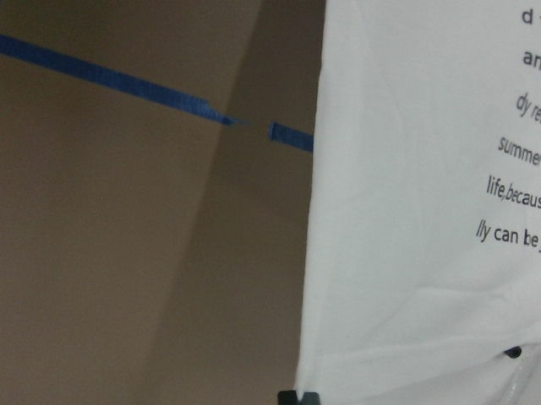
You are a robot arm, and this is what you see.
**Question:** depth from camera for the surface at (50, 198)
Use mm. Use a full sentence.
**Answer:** By my estimate, the surface at (50, 198) is 232 millimeters from the camera.

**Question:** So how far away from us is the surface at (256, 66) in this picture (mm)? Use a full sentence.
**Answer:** From the viewpoint of this photo, the surface at (256, 66) is 225 millimeters away.

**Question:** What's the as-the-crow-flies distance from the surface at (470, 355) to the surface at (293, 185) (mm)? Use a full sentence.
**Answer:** Measured point to point, the surface at (470, 355) and the surface at (293, 185) are 155 millimeters apart.

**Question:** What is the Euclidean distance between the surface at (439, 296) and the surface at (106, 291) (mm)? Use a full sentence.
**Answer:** The direct distance between the surface at (439, 296) and the surface at (106, 291) works out to 205 millimeters.

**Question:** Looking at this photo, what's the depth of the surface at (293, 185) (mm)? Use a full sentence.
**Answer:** The depth of the surface at (293, 185) is 243 millimeters.

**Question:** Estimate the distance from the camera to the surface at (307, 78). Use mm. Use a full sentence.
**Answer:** Relative to the camera, the surface at (307, 78) sits at a depth of 229 millimeters.

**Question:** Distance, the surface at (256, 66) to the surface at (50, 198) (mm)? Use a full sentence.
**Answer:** The surface at (256, 66) and the surface at (50, 198) sit about 144 millimeters from each other.

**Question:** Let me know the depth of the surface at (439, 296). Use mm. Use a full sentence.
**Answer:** Looking through the camera, the surface at (439, 296) is about 233 millimeters away.

